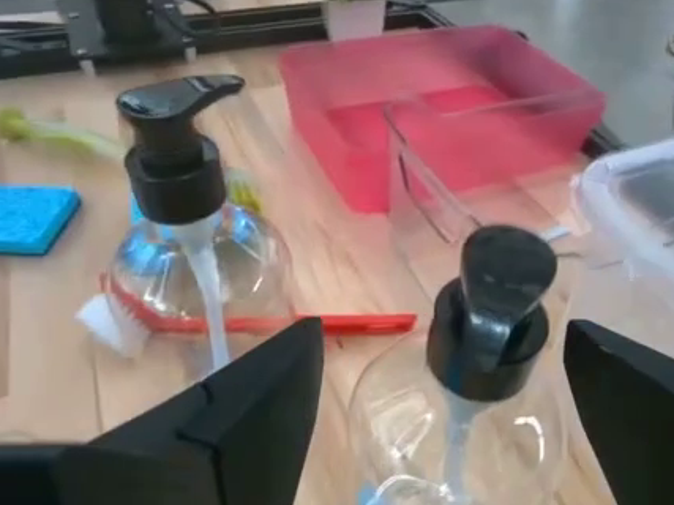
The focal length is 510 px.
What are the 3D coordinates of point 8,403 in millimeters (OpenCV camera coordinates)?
(-182, 84, 305)

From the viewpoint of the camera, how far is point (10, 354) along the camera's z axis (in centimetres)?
32.7

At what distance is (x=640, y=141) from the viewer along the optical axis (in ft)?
7.161

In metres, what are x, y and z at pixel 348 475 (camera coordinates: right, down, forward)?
(0.006, 0.120, 0.274)

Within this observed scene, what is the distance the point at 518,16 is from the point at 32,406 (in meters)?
3.630

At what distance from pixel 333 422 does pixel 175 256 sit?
14.2 centimetres

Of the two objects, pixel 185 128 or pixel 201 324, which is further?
pixel 201 324

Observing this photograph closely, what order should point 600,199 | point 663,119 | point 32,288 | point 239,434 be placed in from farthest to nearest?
point 663,119, point 32,288, point 600,199, point 239,434

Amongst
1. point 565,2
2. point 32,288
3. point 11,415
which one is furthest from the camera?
point 565,2

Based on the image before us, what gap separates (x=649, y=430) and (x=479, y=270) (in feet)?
0.238

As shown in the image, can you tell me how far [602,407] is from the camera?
8.6cm

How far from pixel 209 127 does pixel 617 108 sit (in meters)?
2.487

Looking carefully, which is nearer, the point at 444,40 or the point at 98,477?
the point at 98,477

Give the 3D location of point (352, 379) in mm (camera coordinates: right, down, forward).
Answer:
(10, 77, 311)

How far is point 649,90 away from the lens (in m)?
2.528

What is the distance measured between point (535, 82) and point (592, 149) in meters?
0.096

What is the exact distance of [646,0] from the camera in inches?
138.11

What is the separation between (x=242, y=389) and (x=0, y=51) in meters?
0.628

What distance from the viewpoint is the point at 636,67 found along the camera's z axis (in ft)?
8.966

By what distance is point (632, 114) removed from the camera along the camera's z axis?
7.723 ft

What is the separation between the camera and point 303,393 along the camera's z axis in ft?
0.301

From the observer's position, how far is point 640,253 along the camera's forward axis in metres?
0.190

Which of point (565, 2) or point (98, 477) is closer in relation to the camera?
point (98, 477)
